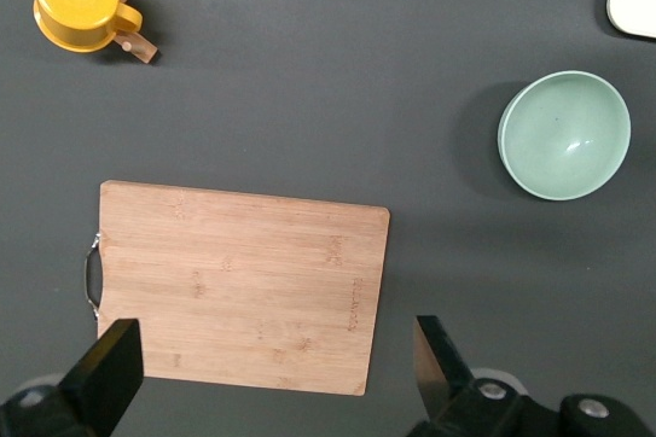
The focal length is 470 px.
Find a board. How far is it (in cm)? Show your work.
Pixel: (250, 291)
Edges: (103, 275), (377, 302)
Apparent span = √((377 - 103)² + (302 - 275)²) = 275 px
Real span ≈ 32.6 cm
Distance = focal length × real span / apparent span = 470 × 32.6 / 275 = 55.7 cm
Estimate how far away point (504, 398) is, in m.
0.102
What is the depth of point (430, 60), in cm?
52.0
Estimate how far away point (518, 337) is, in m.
0.580
